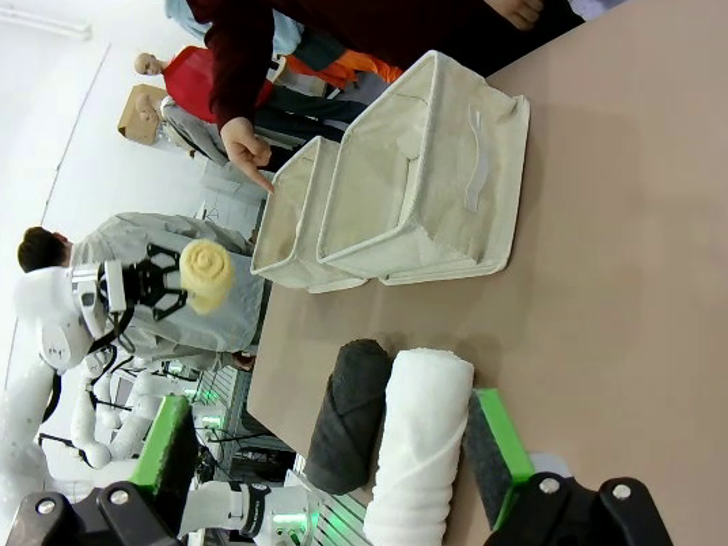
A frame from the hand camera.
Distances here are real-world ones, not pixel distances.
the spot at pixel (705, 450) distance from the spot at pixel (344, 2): 72.5 centimeters.
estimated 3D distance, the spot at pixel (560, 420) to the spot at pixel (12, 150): 524.9 centimeters.
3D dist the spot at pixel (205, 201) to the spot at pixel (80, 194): 131.0 centimeters.
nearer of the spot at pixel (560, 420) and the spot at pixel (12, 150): The spot at pixel (560, 420).
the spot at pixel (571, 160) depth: 46.3 centimeters.
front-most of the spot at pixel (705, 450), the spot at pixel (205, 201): The spot at pixel (705, 450).
